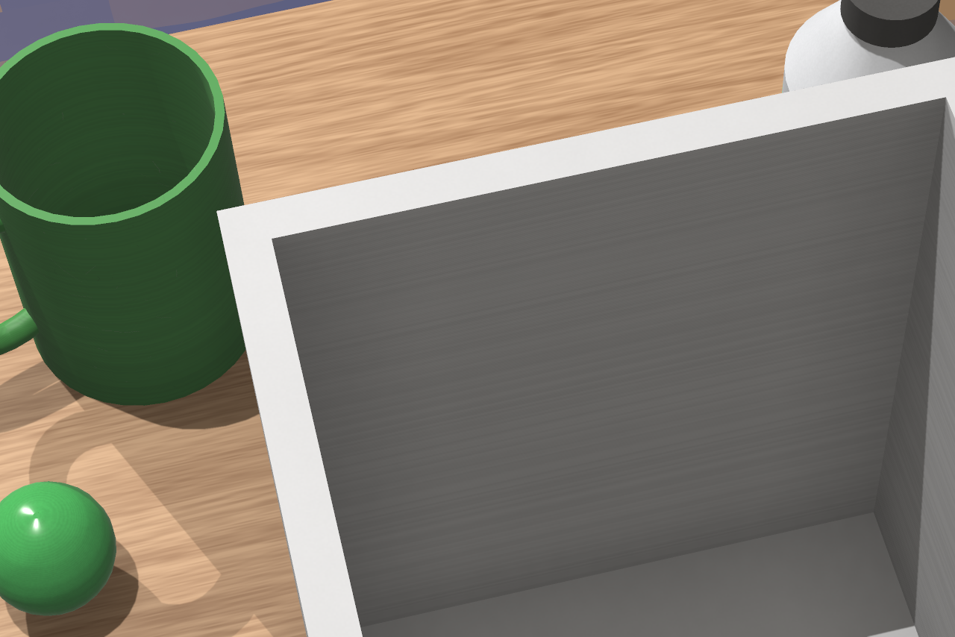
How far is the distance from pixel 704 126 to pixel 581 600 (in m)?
0.22

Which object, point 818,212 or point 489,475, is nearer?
point 818,212

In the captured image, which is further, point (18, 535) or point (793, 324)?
point (18, 535)

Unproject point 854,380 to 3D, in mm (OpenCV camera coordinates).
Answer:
(112, 19, 777)

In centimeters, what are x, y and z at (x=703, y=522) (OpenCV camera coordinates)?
(7.2, 6.5, 82.9)

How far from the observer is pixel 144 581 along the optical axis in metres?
0.85

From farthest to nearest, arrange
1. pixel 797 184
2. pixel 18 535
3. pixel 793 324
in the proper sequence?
pixel 18 535 > pixel 793 324 > pixel 797 184

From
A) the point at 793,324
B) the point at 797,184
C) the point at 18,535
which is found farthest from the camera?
the point at 18,535

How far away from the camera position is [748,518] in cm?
83.4

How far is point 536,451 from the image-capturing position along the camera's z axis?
76.9 centimetres

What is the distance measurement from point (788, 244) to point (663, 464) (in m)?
0.11

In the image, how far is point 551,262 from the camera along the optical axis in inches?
27.16

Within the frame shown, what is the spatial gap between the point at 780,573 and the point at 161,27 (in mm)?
1429

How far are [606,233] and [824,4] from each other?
318mm

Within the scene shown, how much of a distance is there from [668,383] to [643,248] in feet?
0.23

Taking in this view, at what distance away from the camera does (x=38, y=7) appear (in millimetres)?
2201

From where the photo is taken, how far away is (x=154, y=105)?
2.864 feet

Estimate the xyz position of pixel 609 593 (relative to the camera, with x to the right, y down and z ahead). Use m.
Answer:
(0.042, 0.088, 0.837)

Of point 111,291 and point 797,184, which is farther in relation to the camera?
point 111,291

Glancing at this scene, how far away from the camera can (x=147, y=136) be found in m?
0.89

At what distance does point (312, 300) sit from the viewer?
2.229 feet

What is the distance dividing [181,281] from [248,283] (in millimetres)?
196

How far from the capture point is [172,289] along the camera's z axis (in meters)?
0.84
